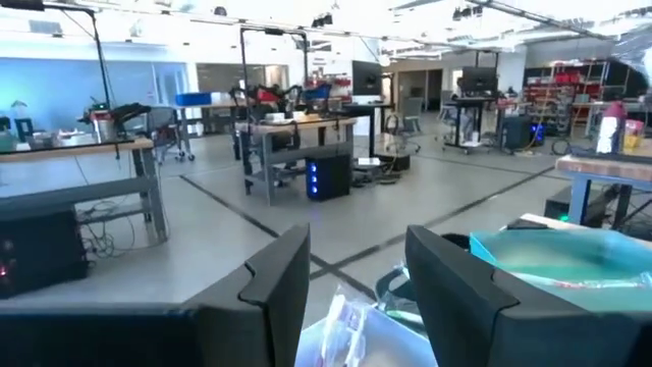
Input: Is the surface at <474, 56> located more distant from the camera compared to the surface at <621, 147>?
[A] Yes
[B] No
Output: [A] Yes
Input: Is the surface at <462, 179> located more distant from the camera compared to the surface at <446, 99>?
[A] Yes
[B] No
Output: [B] No
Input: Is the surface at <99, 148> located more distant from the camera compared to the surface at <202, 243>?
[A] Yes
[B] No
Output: [B] No
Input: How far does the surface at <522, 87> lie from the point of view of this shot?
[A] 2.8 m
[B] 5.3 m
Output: [B] 5.3 m
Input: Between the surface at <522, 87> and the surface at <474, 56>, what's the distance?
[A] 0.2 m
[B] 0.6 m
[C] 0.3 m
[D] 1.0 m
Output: [D] 1.0 m
